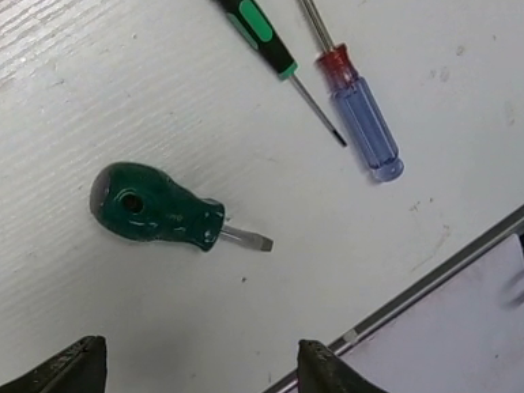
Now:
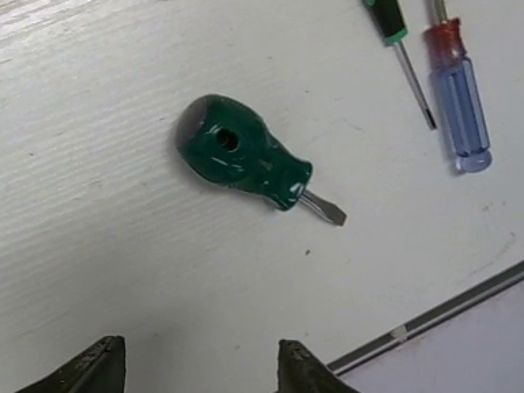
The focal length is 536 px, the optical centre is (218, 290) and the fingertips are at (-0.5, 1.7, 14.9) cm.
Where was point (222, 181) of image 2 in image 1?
[140, 238]
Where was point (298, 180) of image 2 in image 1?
[211, 224]
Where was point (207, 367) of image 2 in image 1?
out of view
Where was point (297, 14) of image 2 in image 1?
[188, 69]
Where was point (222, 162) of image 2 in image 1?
[135, 222]
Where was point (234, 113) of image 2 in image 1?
[137, 177]
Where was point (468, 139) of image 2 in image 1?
[377, 151]
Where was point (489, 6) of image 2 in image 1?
[375, 23]
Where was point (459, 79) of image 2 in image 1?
[357, 98]
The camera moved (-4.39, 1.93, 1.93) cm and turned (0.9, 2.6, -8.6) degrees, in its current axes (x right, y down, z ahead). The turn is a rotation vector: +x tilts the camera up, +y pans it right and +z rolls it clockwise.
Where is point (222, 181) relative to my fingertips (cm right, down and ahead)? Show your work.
In image 1: (140, 238)
Lens distortion: small
Without the rotation = (140, 238) rotated by (-0.9, -2.6, 8.6) degrees = (123, 233)
Parallax in x = 123 − 222 = -99 px
Pixels from centre = 123 − 218 = -95 px
Depth = (focal length × move right − pixels from centre × move ahead) / parallax = (536 × (-4.39) − (-95) × 1.93) / (-99) = (-2353.04 − (-183.35)) / (-99) = -2169.69 / (-99) = 21.9 cm
Right of the camera = (x − centre x) × depth / focal length = (222 − 218) × 21.9 / 536 = 0.2 cm
Down from the camera = (y − centre y) × depth / focal length = (181 − 290) × 21.9 / 536 = -4.5 cm
From the fingertips = (right, down, depth) − fingertips = (0.2, -4.5, 21.9) − (-0.5, 1.7, 14.9) = (0.7, -6.2, 7.0) cm
Between the fingers? no
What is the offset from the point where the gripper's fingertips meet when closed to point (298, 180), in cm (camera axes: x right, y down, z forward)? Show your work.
In image 1: (211, 224)
Lens distortion: small
Without the rotation = (211, 224) rotated by (-0.9, -2.6, 8.6) degrees = (196, 230)
Parallax in x = 196 − 298 = -102 px
Pixels from centre = 196 − 218 = -22 px
Depth = (focal length × move right − pixels from centre × move ahead) / parallax = (536 × (-4.39) − (-22) × 1.93) / (-102) = (-2353.04 − (-42.46)) / (-102) = -2310.58 / (-102) = 22.7 cm
Right of the camera = (x − centre x) × depth / focal length = (298 − 218) × 22.7 / 536 = 3.4 cm
Down from the camera = (y − centre y) × depth / focal length = (180 − 290) × 22.7 / 536 = -4.7 cm
From the fingertips = (right, down, depth) − fingertips = (3.4, -4.7, 22.7) − (-0.5, 1.7, 14.9) = (3.9, -6.4, 7.8) cm
Between the fingers? no
